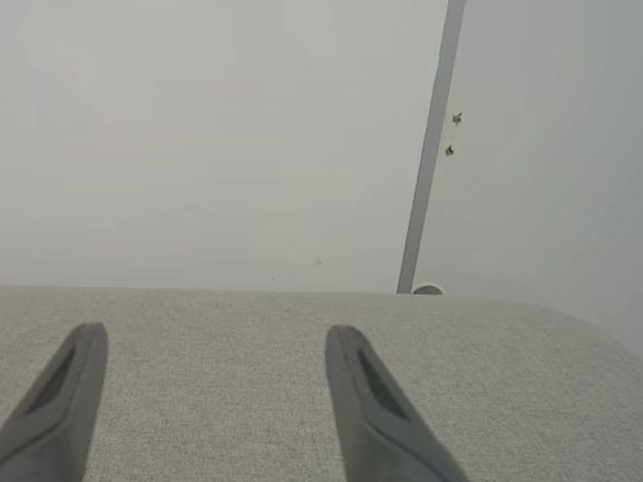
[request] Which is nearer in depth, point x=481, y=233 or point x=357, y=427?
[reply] Point x=357, y=427.
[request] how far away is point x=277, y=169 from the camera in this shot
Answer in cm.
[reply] Approximately 61.8 cm.
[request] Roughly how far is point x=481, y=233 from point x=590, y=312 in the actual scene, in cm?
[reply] Approximately 20.5 cm.
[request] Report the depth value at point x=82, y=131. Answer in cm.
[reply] Approximately 56.0 cm.
